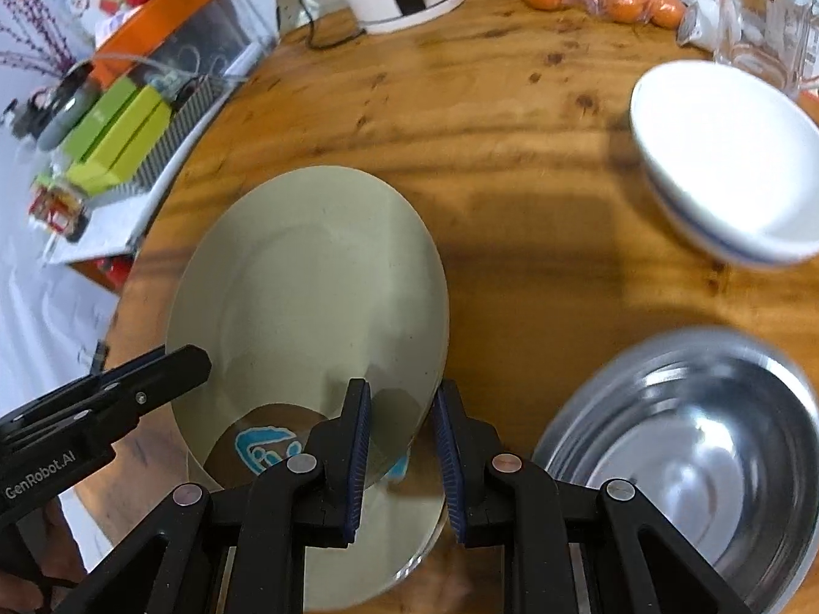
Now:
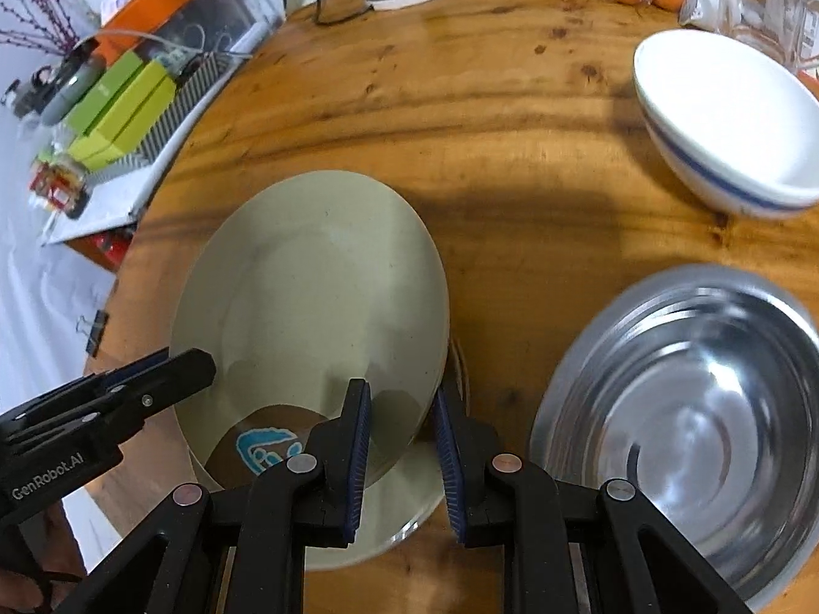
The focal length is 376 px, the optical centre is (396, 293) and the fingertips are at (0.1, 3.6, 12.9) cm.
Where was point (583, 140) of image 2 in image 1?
[577, 180]
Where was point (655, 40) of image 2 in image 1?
[653, 76]
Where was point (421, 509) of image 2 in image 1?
[424, 542]
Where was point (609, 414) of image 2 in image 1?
[600, 466]
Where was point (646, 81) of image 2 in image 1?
[643, 127]
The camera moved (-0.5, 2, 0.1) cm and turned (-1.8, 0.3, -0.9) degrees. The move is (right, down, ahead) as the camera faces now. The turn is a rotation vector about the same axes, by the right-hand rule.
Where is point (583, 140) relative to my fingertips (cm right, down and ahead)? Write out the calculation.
In image 1: (577, 180)
Lens distortion: too large to triangulate
Depth by eye: about 18.3 cm
Right of the camera: about 10.6 cm
Down from the camera: about -8.7 cm
From the fingertips = (right, down, depth) - fingertips = (10.6, -8.7, 18.3) - (0.1, 3.6, 12.9) = (10.5, -12.3, 5.4) cm
Is that point where the fingertips would close? no
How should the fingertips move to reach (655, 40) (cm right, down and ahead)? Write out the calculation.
In image 1: (653, 76)
Lens distortion: too large to triangulate
Depth by eye: about 11.7 cm
Right of the camera: about 12.4 cm
Down from the camera: about -12.2 cm
From the fingertips = (right, down, depth) - fingertips = (12.4, -12.2, 11.7) - (0.1, 3.6, 12.9) = (12.3, -15.8, -1.2) cm
Is that point where the fingertips would close? no
